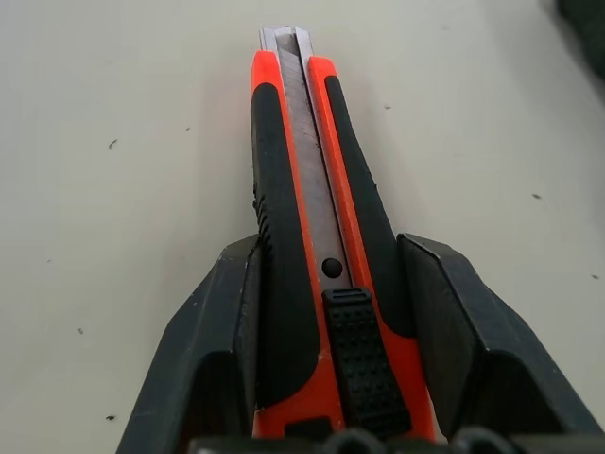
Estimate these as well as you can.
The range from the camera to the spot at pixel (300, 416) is 7.3 cm.
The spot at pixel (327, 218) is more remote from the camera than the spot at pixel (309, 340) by 2.3 cm.
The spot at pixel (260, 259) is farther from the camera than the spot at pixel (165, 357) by 2.6 cm.
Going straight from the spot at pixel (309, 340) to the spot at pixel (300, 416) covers 1.5 cm.
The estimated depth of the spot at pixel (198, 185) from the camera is 11.1 cm.
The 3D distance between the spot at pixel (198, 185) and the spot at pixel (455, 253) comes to 7.3 cm.
